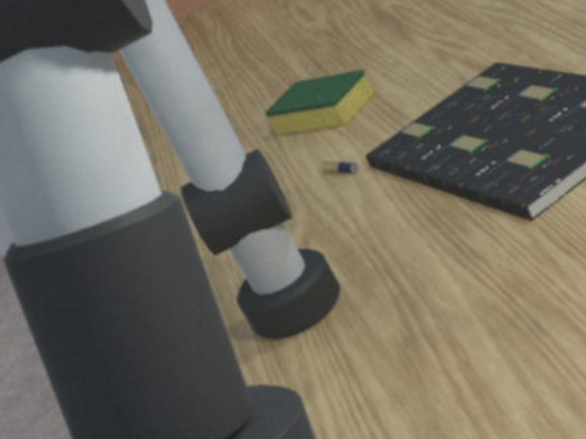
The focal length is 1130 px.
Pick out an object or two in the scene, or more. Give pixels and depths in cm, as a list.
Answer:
- sponge (320,102): 117.6 cm
- book (522,135): 94.5 cm

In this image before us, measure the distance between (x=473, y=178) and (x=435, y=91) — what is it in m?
0.24

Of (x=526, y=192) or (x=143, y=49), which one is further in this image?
(x=526, y=192)

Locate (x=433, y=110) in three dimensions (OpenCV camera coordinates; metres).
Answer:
(0.132, -0.103, 1.071)

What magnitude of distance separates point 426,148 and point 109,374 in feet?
2.36

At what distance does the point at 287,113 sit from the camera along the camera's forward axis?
3.966ft

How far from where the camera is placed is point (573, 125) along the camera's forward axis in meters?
0.92

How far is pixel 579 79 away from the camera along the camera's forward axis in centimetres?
98.4

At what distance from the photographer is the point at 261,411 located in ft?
1.15

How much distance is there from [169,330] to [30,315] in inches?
1.61

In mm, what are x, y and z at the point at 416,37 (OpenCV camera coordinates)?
(142, -208, 1299)

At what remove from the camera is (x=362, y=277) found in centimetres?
89.6

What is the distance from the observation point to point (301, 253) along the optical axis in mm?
900

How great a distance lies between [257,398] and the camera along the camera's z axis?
14.37 inches

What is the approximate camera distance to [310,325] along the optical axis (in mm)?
863

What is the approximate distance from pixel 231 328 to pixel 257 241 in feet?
0.36
